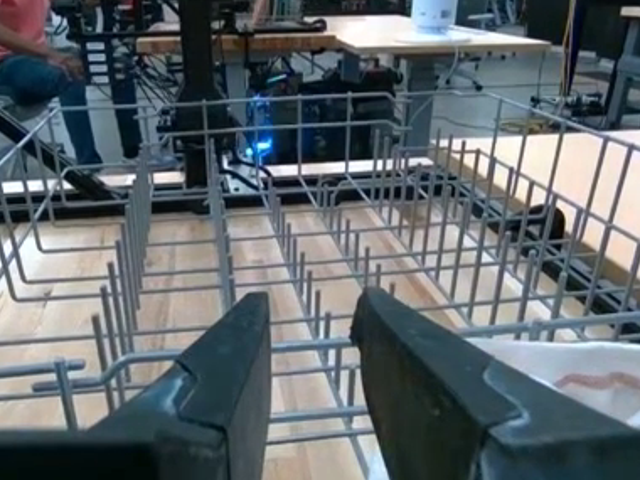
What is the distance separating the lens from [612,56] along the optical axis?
3.779 meters

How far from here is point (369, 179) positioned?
2.785 feet

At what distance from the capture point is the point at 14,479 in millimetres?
32

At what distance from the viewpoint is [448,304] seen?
0.565 metres

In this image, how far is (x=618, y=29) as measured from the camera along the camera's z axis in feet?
12.046

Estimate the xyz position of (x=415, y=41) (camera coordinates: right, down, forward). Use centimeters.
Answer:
(35.1, -74.6, 208.3)

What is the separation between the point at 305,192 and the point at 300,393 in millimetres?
398

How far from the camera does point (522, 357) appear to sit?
0.237 metres

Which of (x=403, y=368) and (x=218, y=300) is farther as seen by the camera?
(x=218, y=300)

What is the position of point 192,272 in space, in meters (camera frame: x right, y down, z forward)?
(-0.142, 0.036, 0.598)

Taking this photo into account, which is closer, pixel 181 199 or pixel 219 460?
pixel 219 460

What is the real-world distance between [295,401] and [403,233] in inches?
13.62

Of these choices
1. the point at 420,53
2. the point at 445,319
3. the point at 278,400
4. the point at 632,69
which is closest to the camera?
the point at 278,400

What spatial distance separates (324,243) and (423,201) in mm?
203

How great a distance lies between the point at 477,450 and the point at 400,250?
0.620 m

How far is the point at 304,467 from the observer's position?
371 millimetres

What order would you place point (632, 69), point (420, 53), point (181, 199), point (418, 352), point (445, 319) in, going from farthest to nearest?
1. point (632, 69)
2. point (420, 53)
3. point (181, 199)
4. point (445, 319)
5. point (418, 352)

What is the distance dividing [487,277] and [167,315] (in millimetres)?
349

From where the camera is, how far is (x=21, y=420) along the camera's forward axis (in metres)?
0.394

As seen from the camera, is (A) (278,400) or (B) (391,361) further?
(A) (278,400)

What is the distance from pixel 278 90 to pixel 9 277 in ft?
7.685

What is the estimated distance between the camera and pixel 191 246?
0.667m

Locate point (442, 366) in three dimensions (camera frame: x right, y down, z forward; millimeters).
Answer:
(16, 17, 76)
